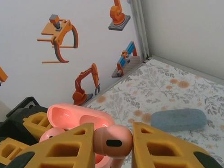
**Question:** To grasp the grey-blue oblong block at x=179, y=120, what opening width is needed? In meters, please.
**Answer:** 0.061

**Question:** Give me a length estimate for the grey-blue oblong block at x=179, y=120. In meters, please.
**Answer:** 0.160

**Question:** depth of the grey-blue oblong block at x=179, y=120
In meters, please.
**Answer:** 0.518

